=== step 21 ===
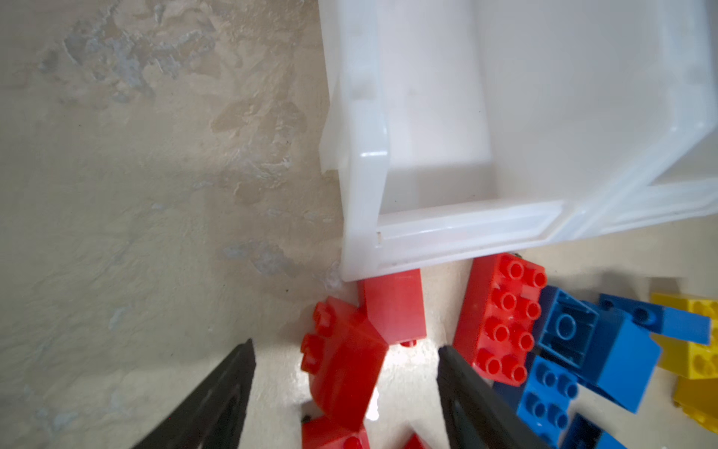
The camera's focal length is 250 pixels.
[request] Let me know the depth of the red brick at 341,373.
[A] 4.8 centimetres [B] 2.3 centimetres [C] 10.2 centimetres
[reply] C
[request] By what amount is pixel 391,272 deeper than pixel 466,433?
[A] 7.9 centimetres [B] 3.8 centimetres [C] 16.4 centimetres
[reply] B
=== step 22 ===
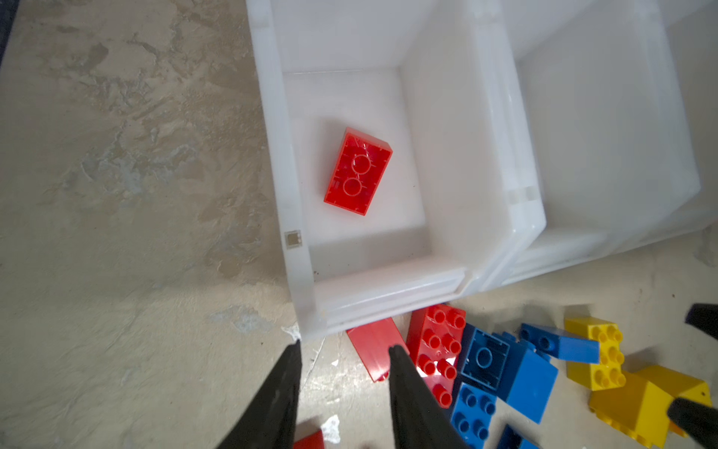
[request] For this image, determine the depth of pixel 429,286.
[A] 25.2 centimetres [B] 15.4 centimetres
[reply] B
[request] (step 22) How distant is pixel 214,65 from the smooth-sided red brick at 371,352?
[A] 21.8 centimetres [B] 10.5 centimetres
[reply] A
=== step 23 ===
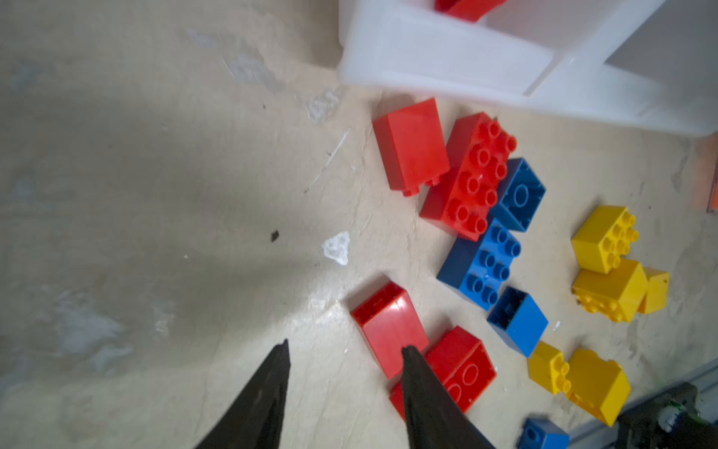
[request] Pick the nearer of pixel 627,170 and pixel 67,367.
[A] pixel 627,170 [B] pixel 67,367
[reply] B
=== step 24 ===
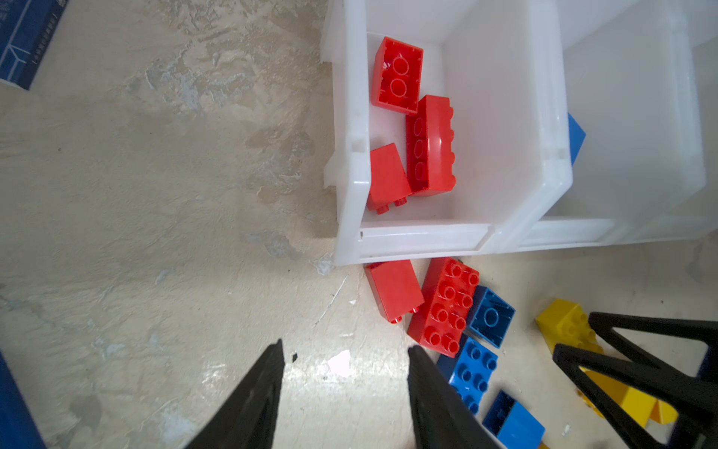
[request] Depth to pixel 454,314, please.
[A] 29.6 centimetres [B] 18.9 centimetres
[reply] B
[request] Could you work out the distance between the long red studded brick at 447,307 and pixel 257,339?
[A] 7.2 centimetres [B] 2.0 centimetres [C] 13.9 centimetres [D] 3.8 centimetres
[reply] C
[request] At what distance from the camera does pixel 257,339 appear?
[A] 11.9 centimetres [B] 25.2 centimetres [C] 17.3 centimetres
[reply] C
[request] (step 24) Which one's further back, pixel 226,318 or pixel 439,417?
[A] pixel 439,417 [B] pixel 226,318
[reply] B
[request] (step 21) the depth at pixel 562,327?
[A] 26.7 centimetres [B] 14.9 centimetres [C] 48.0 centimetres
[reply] B
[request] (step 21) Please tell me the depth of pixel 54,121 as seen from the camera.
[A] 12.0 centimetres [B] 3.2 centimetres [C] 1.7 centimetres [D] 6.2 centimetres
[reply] A
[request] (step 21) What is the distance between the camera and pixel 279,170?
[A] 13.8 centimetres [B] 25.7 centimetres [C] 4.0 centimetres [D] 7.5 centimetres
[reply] A
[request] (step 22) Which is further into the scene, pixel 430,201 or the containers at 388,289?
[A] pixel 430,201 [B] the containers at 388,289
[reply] A
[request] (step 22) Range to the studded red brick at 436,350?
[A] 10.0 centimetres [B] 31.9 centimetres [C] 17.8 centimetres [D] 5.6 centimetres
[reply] C
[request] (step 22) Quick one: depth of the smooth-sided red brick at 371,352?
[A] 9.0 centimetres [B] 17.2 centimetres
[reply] B
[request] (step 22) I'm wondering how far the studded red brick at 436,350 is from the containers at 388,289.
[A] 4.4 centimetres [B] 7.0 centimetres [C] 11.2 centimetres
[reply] B
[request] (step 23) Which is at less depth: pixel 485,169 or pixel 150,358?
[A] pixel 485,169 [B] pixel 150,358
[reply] B
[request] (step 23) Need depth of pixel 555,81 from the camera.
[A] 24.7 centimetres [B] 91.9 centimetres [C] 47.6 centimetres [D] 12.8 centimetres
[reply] D
